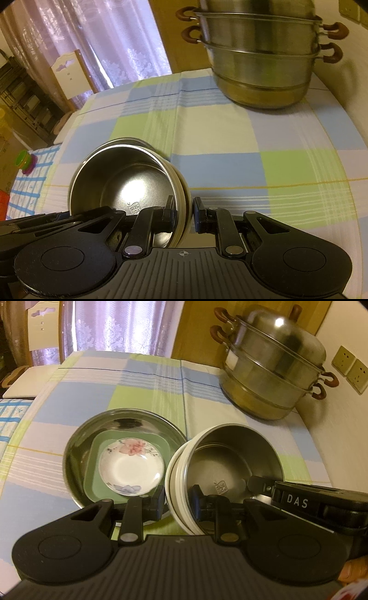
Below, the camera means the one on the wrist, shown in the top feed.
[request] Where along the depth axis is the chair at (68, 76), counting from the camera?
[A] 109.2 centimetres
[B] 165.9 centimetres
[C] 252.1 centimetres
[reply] A
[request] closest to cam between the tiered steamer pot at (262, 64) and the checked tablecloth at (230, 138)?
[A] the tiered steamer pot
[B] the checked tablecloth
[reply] A
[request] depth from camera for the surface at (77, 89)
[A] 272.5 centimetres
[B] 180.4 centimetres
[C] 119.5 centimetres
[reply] C
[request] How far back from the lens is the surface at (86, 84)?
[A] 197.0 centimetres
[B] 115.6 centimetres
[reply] B
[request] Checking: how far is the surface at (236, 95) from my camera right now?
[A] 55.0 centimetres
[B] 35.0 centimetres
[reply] B
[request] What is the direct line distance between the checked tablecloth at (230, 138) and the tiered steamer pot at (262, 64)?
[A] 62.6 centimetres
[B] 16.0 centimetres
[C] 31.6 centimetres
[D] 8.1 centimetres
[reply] B
